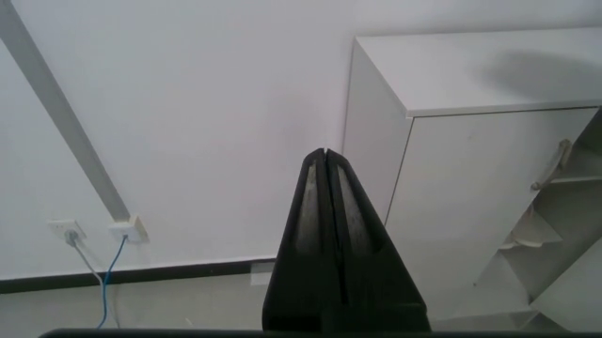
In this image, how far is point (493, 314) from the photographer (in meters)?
0.750

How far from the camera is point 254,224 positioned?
740mm

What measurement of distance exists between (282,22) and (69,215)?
610 millimetres

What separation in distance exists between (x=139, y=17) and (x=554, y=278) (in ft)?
2.868

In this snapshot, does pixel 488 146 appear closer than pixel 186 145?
Yes

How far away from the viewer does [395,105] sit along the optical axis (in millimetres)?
321

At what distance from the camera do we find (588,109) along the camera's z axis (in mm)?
313

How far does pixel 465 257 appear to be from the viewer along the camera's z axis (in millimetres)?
494

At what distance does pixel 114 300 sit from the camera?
0.815 metres

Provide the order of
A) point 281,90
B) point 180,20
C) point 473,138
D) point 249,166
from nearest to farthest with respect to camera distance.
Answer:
point 473,138
point 180,20
point 281,90
point 249,166

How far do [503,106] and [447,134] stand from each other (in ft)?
0.190

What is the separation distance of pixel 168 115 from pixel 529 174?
1.753 feet

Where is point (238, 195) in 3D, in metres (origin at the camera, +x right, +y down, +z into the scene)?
(-0.133, 0.049, 0.668)

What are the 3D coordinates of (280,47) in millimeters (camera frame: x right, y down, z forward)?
(-29, -192, 469)

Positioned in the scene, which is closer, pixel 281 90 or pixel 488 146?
pixel 488 146

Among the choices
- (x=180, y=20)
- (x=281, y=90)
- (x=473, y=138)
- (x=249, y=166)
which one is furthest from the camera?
(x=249, y=166)

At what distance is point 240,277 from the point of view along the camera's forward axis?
85.5cm

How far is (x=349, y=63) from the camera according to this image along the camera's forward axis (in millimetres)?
494

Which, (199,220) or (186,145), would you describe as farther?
(199,220)

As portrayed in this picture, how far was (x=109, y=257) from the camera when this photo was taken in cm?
77.1

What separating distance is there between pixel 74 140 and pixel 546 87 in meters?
0.675

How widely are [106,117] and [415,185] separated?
496 mm

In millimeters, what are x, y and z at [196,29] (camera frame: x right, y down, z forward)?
(-149, -206, 440)
